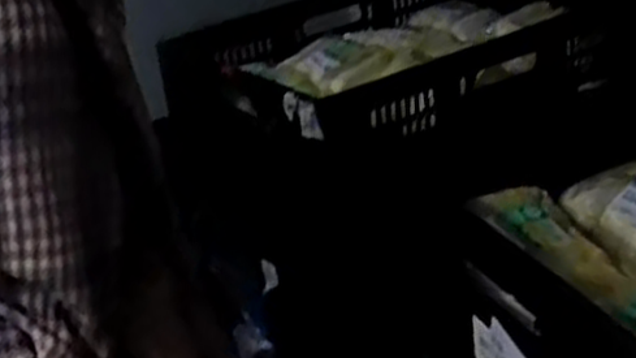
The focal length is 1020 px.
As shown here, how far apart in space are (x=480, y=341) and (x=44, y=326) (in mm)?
304

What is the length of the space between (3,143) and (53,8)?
9.0 centimetres

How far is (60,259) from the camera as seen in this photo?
2.048 feet

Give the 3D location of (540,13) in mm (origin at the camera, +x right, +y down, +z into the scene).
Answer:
(263, -195, 1211)

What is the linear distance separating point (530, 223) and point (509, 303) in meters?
0.141

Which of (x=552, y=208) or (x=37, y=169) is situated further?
(x=552, y=208)

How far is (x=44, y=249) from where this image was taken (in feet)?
2.025

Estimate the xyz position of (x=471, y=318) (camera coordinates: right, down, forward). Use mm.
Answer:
(111, 101, 738)

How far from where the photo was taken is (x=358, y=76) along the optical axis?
1.284 m

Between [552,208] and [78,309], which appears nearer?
[78,309]

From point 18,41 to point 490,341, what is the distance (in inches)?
14.79

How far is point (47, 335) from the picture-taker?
0.639 metres

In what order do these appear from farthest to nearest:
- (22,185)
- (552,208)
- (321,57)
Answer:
(321,57)
(552,208)
(22,185)

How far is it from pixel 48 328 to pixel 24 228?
73 millimetres

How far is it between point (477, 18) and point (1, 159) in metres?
0.845

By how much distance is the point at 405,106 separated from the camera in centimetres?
112.3

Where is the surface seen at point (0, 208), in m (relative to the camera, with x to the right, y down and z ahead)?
(-0.187, 0.018, 0.602)

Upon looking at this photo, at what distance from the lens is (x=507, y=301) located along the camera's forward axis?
26.41 inches

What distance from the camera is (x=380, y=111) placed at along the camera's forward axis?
110.5 cm

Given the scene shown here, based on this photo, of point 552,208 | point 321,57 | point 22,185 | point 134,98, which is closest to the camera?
point 22,185

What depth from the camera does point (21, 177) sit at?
603 millimetres

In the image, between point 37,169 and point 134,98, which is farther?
point 134,98

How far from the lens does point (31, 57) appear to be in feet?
1.977
